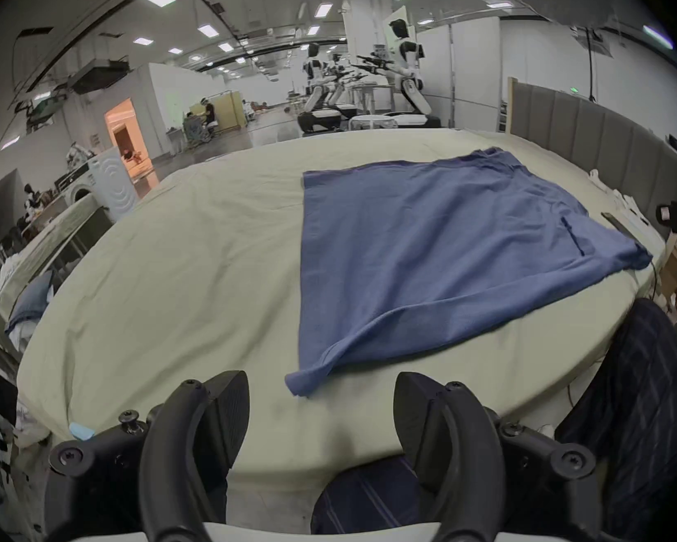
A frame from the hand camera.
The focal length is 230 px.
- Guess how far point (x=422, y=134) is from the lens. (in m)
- 0.868 metres
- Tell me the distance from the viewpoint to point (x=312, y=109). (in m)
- 3.302 metres
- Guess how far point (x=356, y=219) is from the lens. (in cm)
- 33.4 centimetres
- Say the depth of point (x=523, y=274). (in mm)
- 225 millimetres
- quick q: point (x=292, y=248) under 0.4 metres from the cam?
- yes
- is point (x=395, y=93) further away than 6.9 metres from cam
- no
